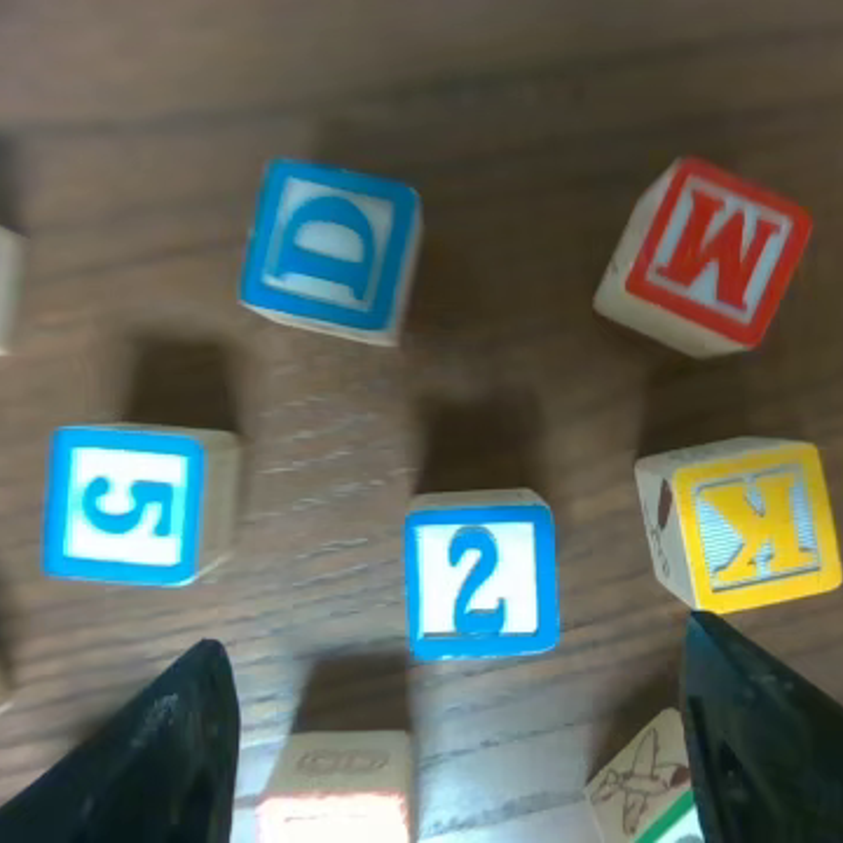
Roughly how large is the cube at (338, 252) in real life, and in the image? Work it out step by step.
Real size ≈ 3.3 cm
Endpoints: (254, 234), (414, 269)
Apparent size = √((414 − 254)² + (269 − 234)²) = 164 px
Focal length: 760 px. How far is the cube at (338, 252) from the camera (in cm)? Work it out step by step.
Distance = focal length × real size / apparent size = 760 × 3.3 / 164 = 15.3 cm
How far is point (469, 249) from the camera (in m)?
0.183
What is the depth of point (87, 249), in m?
0.183
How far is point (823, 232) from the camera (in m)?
0.183
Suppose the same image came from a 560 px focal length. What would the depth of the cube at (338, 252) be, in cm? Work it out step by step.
Distance = focal length × real size / apparent size = 560 × 3.3 / 164 = 11.3 cm
